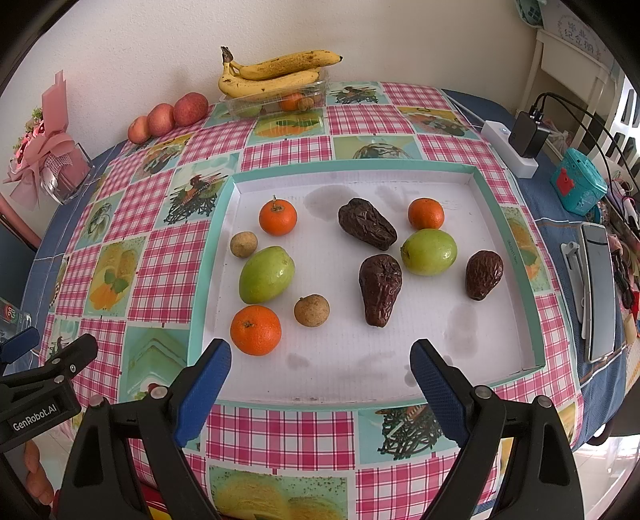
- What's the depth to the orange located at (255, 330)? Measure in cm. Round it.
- About 17 centimetres.
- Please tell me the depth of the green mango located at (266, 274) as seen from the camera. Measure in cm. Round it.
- About 19 centimetres.
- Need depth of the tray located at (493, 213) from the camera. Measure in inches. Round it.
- About 8 inches.
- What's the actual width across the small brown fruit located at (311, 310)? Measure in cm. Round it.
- About 3 centimetres.
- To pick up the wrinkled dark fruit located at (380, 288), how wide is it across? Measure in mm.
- About 31 millimetres.
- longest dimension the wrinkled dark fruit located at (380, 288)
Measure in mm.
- About 51 millimetres.
